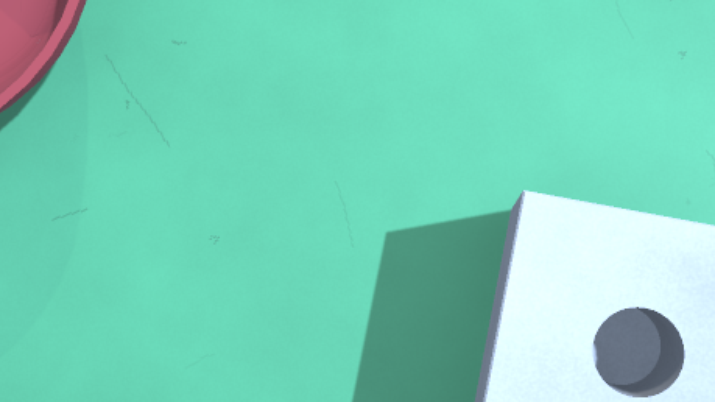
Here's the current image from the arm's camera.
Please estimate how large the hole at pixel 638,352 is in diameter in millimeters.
20 mm.
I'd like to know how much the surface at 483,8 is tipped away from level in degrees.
0 deg.
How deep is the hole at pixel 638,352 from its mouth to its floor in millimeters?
21 mm.
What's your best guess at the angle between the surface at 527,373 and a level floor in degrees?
0 deg.
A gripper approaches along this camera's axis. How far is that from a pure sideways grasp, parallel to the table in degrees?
80 deg.
